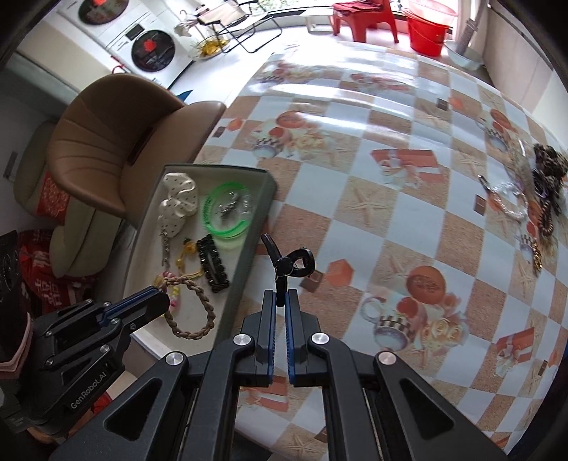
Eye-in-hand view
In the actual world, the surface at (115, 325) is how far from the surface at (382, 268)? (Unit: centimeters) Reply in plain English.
Close to 25.4 cm.
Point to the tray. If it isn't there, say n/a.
(249, 241)
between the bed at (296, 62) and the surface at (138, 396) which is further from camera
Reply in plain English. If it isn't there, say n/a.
n/a
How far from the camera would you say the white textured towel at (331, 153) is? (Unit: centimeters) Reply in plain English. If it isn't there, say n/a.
n/a
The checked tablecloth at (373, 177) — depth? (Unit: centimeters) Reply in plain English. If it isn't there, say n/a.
24.9 cm or so.
